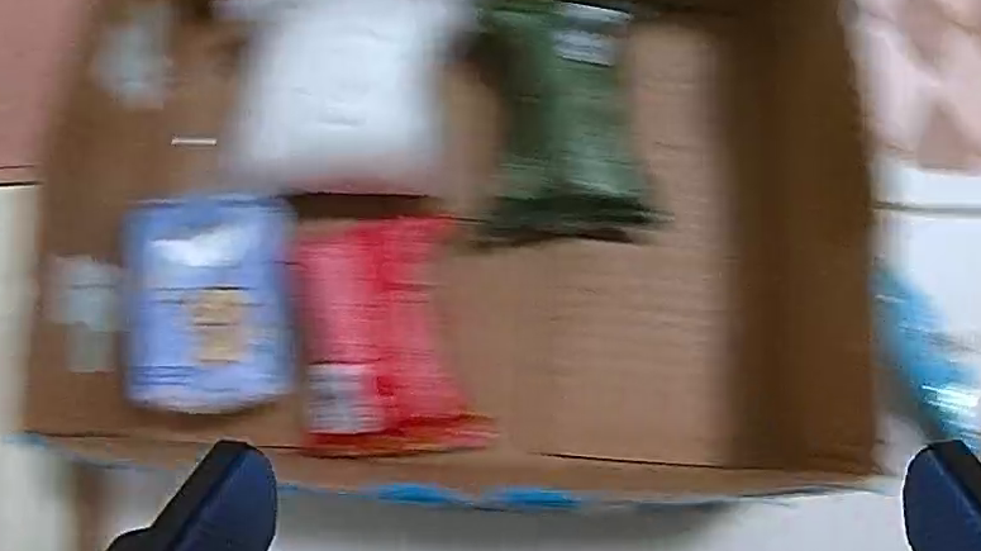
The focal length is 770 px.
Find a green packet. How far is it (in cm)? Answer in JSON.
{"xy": [570, 134], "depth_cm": 34.0}
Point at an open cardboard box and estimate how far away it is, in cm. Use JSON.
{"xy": [817, 172], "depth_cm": 34.5}
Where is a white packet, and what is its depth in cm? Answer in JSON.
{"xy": [342, 96], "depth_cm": 32.0}
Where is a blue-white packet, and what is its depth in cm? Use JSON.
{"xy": [203, 305], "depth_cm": 31.0}
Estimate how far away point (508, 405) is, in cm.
34.3
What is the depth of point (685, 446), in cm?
34.3
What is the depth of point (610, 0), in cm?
38.9
